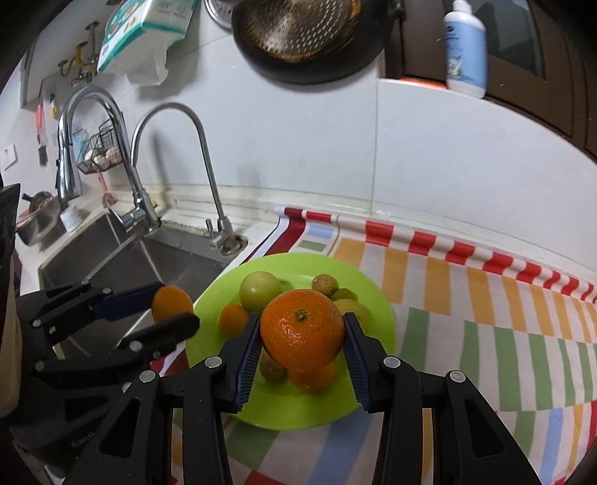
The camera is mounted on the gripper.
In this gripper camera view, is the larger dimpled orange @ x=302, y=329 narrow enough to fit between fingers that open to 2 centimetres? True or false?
False

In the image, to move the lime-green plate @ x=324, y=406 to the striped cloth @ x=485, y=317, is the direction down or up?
up

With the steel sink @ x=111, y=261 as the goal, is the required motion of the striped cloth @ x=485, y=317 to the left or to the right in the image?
left

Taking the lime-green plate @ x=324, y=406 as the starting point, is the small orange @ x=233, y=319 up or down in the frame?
up

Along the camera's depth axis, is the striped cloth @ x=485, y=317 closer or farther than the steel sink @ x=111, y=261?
closer

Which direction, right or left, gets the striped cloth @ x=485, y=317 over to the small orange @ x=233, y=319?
left

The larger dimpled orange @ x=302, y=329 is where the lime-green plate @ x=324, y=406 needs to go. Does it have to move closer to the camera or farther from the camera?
closer

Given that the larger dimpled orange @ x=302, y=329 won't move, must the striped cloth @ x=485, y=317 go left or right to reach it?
left

